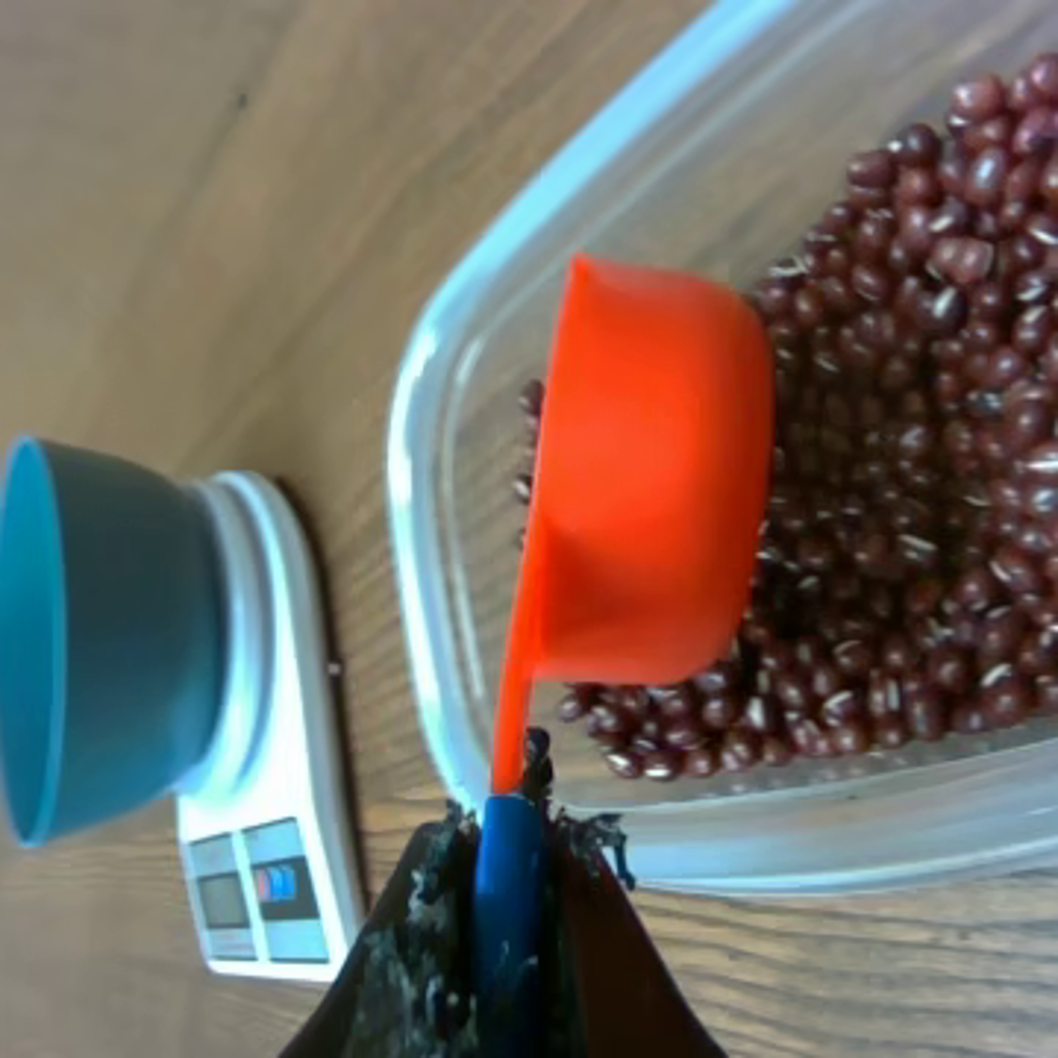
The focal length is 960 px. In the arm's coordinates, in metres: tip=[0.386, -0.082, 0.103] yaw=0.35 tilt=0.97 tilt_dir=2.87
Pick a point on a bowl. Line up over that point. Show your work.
Bowl: pixel (792, 83)
Going straight down, the gripper lands at: (806, 809)
Gap right in the picture ≈ -0.004 m
Gap up in the picture ≈ 0.102 m
Picture right, in the arm's axes = (cos(yaw), sin(yaw)) = (cos(0.35), sin(0.35)) = (0.939, 0.343)
Picture up, in the arm's axes = (-sin(yaw), cos(yaw)) = (-0.343, 0.939)
Move = gap right * picture right + gap up * picture up = -0.004 * (0.939, 0.343) + 0.102 * (-0.343, 0.939) = (-0.039, 0.094) m
Target = tip + move = (0.386, -0.082) + (-0.039, 0.094) = (0.347, 0.012) m
Distance to move = sqrt((-0.039)^2 + 0.094^2) = 0.102 m
Lined up to begin with (within 0.02 m)? 0.102 >= 0.02, so no
